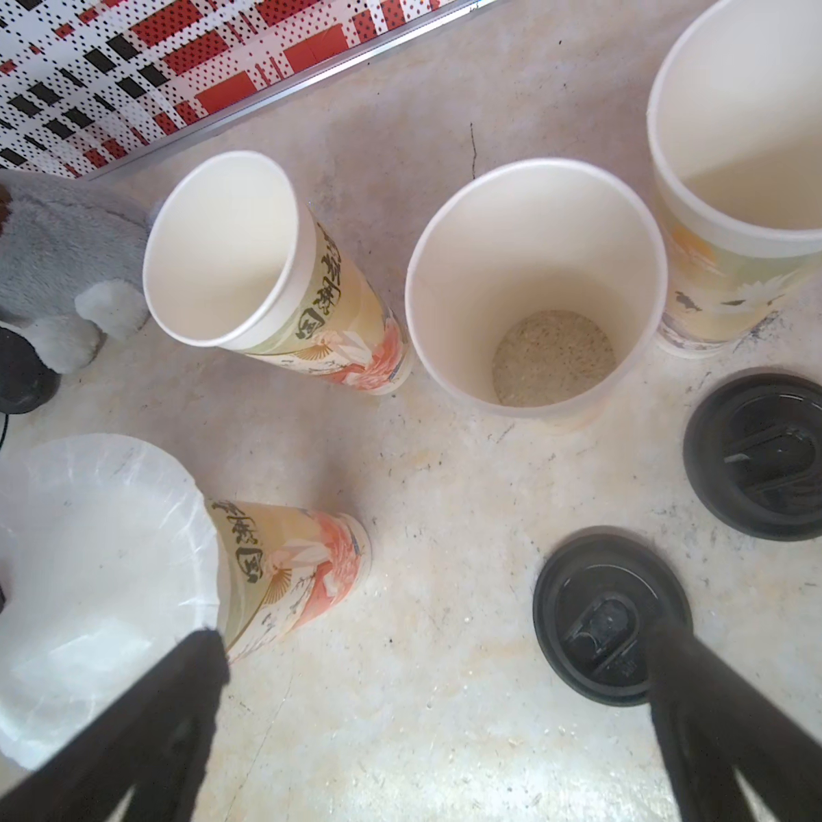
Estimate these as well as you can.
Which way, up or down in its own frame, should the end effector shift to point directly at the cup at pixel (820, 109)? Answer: Up.
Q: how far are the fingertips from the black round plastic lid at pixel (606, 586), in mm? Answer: Approximately 211 mm.
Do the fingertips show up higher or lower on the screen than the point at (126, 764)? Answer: Higher.
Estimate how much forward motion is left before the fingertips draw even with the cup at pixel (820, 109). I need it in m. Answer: Approximately 0.12 m.
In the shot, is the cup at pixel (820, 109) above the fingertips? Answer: Yes.
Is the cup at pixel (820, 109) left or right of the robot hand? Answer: Right.
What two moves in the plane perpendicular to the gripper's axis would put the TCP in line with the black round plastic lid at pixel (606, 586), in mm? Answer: 102 mm to the right, then 123 mm down.
